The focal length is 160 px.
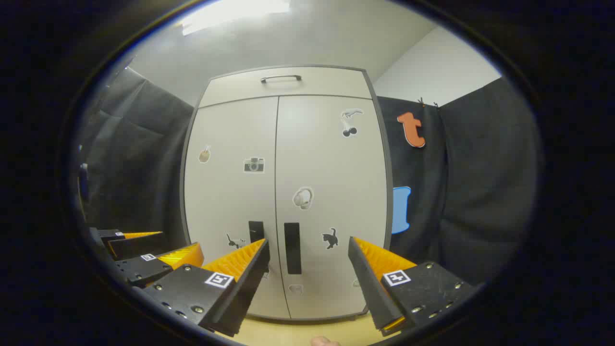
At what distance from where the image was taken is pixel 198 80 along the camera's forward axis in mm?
1245

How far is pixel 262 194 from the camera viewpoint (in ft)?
0.963

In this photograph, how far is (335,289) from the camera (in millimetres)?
275

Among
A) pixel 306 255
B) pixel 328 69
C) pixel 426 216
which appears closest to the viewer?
pixel 306 255

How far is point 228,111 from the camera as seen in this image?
31.9cm

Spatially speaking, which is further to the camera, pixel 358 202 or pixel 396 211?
pixel 396 211

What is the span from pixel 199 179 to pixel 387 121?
907mm

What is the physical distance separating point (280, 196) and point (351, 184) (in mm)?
143

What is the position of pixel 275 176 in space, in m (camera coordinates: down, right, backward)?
(-0.002, -0.066, -0.300)

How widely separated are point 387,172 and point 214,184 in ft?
1.238

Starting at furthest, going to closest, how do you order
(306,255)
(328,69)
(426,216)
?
(426,216), (328,69), (306,255)

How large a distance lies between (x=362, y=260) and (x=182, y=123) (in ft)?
3.170

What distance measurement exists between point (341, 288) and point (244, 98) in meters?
0.596

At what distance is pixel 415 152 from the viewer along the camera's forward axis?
2.364 feet

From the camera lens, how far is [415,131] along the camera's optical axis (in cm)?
71.7

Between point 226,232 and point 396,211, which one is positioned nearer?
point 226,232

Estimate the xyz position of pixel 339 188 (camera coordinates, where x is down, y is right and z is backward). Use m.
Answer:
(0.025, 0.062, -0.297)

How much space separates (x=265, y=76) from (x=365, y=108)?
0.292 m

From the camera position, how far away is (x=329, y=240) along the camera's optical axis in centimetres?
28.5

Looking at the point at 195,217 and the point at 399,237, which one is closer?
the point at 195,217

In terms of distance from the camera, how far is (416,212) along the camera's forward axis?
73.1 centimetres

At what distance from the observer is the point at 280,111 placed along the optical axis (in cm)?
32.0

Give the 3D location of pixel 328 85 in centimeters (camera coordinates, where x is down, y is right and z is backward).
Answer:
(-27.1, 5.4, -33.3)
